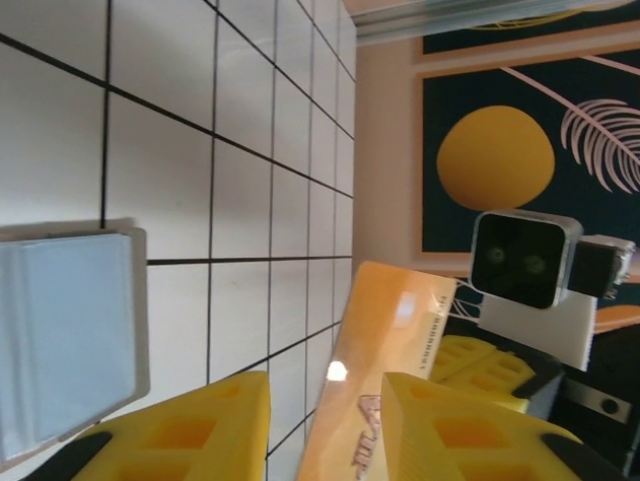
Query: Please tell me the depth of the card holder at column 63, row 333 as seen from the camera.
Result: Approximately 19.3 centimeters
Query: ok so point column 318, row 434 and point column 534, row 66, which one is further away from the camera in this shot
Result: Point column 534, row 66
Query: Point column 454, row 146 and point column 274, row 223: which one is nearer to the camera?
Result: Point column 274, row 223
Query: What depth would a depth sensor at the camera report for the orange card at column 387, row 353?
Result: Approximately 11.1 centimeters
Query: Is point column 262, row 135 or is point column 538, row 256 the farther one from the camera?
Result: Point column 262, row 135
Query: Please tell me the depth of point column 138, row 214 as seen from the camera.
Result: Approximately 24.6 centimeters
